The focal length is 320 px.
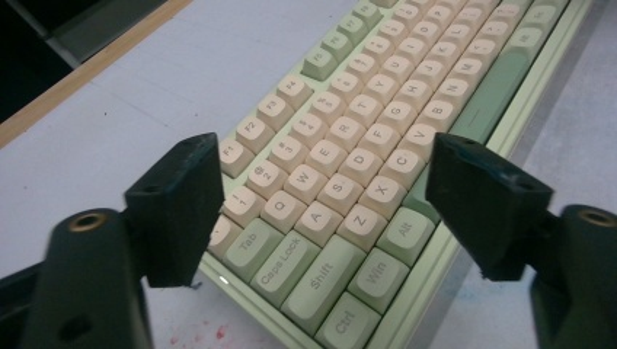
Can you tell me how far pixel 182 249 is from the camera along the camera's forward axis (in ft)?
0.261

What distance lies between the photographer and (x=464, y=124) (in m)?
0.161

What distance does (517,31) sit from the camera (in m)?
0.191

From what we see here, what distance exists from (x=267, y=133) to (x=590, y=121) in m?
0.182

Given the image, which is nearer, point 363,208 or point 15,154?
point 363,208

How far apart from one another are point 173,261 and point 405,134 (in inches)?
5.26

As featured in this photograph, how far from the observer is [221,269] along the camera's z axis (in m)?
0.150

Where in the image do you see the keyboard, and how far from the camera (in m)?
(408, 95), 0.178 m

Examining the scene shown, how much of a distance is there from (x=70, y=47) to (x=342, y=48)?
1.577 m

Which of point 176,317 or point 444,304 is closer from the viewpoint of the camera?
point 444,304

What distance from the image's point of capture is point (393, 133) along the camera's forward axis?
0.166 m

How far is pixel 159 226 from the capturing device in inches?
2.93

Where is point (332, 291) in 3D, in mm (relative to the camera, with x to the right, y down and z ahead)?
(10, 48, 130)

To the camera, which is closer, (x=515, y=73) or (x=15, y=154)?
(x=515, y=73)

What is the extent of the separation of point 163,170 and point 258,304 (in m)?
0.082

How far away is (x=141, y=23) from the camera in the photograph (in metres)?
0.422

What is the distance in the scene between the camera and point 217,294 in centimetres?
17.2

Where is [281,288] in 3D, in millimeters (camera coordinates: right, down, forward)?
(-12, 49, 136)
